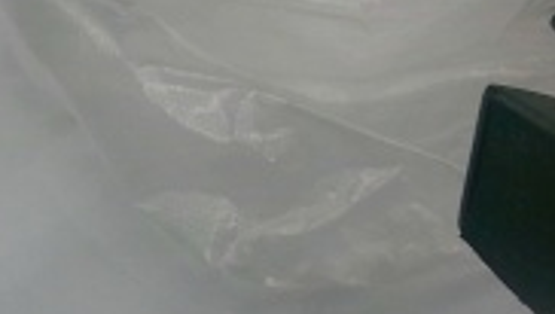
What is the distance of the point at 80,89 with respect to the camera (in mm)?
151

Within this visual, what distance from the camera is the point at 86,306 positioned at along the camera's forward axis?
15.3 centimetres

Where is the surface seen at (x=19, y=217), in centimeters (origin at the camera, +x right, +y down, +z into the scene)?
(-6.9, 1.7, 16.9)

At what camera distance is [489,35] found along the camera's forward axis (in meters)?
0.159

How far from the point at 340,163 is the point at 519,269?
1.87 inches

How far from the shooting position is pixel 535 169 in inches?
3.78

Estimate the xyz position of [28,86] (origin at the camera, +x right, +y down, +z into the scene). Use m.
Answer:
(-0.081, -0.023, 0.206)

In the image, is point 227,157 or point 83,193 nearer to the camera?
point 227,157

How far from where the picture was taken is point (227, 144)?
0.140 metres

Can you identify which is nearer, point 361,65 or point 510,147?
point 510,147

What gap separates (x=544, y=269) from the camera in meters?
0.096

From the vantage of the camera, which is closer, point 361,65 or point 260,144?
point 260,144

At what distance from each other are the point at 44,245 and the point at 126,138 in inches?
1.61

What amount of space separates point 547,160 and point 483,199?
1.5cm

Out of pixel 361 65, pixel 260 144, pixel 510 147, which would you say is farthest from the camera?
pixel 361 65

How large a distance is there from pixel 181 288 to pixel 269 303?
2.1 cm

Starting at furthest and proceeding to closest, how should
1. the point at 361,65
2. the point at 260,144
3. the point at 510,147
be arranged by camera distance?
the point at 361,65, the point at 260,144, the point at 510,147

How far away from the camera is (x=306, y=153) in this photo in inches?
5.52

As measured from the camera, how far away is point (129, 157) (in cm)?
14.7

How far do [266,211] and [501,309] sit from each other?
0.063 meters

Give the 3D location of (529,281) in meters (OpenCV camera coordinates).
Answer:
(0.033, 0.017, 0.098)

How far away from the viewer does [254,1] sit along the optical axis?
162 millimetres
